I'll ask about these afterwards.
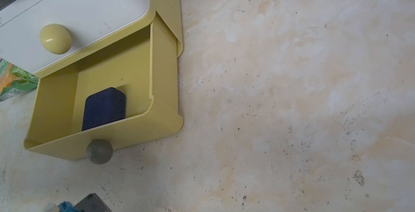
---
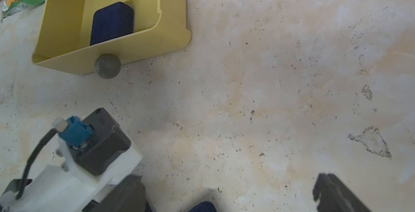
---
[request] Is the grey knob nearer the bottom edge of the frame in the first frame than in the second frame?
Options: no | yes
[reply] yes
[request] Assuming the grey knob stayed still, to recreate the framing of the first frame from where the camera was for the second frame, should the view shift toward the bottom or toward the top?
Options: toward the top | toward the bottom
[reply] toward the top
